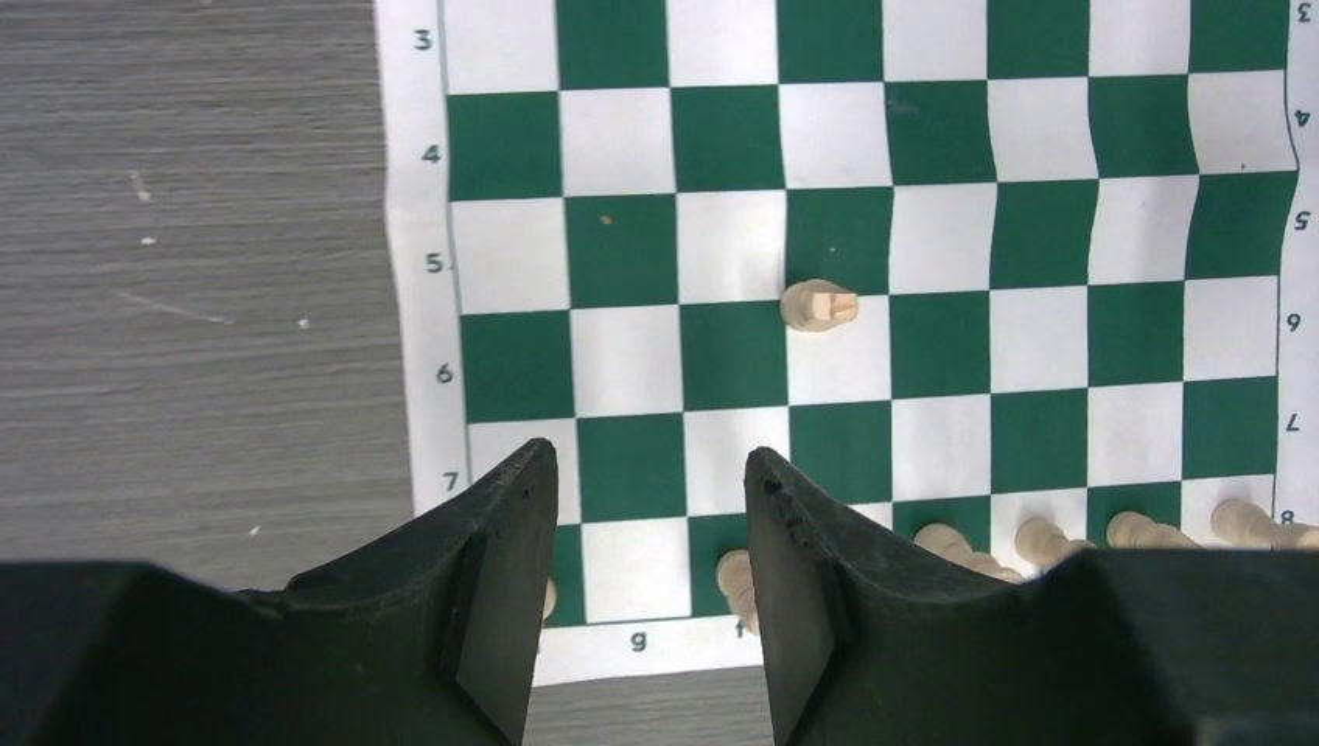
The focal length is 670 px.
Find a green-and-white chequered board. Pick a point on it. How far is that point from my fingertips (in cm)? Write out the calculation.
Where the fingertips would meet: pixel (647, 457), depth ≈ 14.9 cm
Green-and-white chequered board: pixel (1010, 162), depth ≈ 23.3 cm
Forward = object depth - fingertip depth = 23.3 - 14.9 = 8.4 cm
Right of the fingertips ≈ 12.5 cm
Down from the fingertips ≈ -9.3 cm
Distance = sqrt(forward^2 + right^2 + down^2) = sqrt(8.4^2 + 12.5^2 + (-9.3)^2) = 17.7 cm
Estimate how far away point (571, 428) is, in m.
0.230
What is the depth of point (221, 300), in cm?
22.1
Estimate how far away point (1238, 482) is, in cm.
24.8
